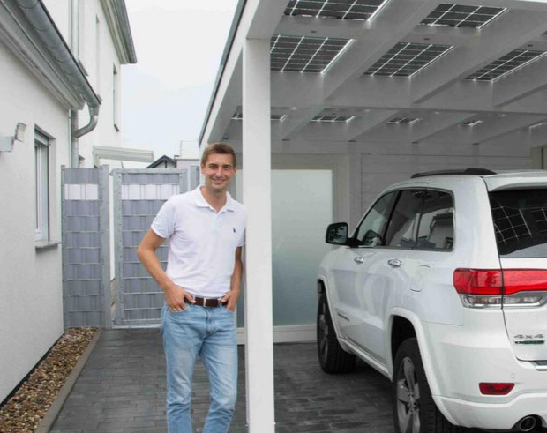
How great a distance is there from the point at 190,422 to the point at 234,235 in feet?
3.56

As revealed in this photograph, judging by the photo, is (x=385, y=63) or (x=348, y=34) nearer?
(x=348, y=34)

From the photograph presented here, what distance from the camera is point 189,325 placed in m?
3.88

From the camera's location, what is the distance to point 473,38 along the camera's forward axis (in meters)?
4.95

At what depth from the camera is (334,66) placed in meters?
6.04

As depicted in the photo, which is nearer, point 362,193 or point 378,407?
point 378,407

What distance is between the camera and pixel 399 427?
4.44 m

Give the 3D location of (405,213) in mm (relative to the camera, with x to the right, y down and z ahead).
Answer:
(970, -20, 5037)

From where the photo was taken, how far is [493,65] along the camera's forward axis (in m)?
5.79

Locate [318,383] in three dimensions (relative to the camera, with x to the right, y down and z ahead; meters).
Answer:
(0.43, 1.58, 6.53)

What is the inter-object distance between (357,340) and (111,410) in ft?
6.91

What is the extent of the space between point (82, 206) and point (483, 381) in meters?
7.79

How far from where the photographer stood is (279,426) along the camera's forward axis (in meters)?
5.21

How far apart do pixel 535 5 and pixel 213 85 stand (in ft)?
15.4

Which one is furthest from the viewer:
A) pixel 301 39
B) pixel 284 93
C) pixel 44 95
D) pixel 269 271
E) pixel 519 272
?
pixel 44 95

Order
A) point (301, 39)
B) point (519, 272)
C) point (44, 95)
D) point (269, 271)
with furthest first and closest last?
1. point (44, 95)
2. point (301, 39)
3. point (269, 271)
4. point (519, 272)

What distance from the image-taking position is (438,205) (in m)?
4.38

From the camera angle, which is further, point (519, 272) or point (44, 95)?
point (44, 95)

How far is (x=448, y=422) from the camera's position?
3960 millimetres

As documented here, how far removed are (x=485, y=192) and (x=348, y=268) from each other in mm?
2289

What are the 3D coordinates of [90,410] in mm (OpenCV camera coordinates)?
(-1494, 1600, 5873)

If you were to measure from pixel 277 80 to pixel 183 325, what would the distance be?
10.3 feet

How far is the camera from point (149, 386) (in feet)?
21.8
